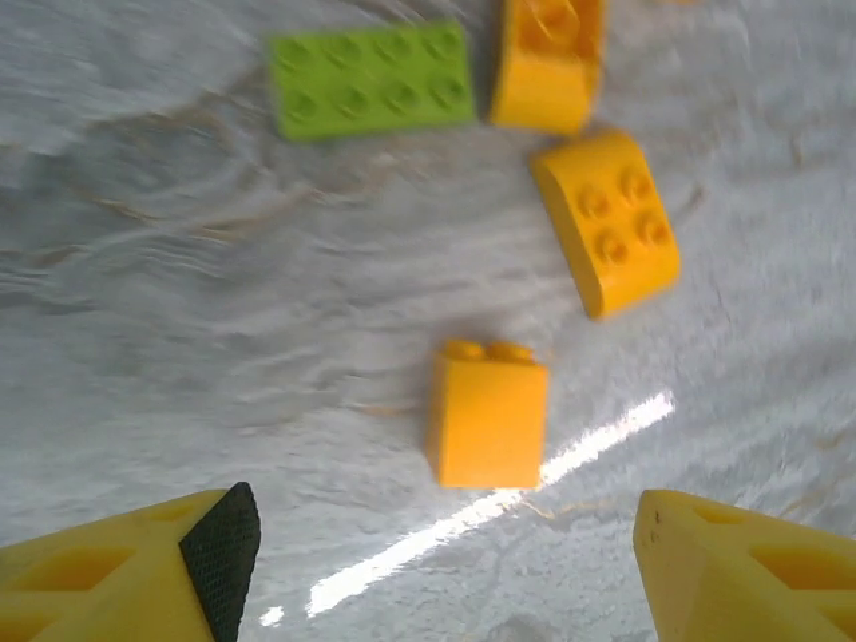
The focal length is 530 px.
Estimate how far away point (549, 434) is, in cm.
19.5
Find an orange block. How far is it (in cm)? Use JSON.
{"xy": [488, 415], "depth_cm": 15.8}
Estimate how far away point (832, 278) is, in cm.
21.2
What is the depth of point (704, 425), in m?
0.205
